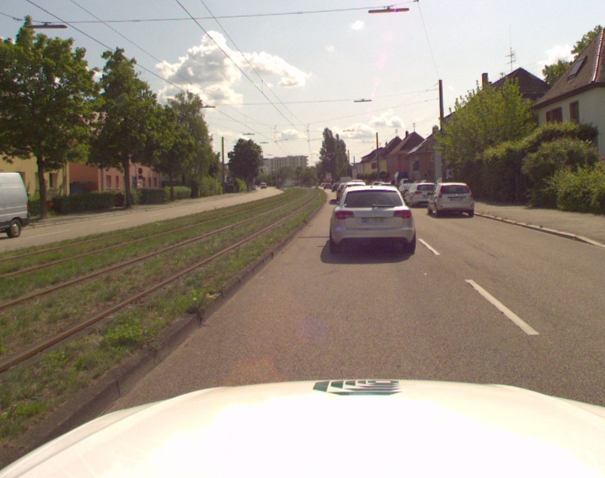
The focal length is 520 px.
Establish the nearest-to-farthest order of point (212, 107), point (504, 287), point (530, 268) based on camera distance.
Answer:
point (504, 287) < point (530, 268) < point (212, 107)

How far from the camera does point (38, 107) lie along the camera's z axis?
35.3m

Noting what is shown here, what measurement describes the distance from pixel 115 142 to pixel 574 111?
3506cm

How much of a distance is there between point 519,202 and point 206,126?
57.8 metres

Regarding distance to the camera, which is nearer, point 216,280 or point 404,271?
point 216,280

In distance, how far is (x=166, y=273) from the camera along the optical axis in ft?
28.2

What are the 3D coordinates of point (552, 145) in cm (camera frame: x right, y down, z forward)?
(1274, -467, 2520)

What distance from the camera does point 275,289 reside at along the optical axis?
7.81 meters

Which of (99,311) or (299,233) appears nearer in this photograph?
(99,311)

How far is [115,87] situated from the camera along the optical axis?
143 ft

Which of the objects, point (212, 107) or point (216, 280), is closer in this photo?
point (216, 280)

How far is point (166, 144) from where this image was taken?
47.1m

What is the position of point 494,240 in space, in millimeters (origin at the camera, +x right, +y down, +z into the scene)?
(4924, 27, 13022)

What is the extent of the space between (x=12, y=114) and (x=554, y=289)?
29.6 metres

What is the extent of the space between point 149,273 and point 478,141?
38034 mm

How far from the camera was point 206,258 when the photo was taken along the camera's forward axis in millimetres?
10395

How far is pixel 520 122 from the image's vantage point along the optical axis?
38.0m

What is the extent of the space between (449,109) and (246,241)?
98.9 ft

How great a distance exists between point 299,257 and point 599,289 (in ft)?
18.9

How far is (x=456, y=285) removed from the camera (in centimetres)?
760

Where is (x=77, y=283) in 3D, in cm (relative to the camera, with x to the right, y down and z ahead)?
(-325, 61, 813)

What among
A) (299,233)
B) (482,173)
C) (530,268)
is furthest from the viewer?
(482,173)

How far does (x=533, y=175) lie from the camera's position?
25.7 meters
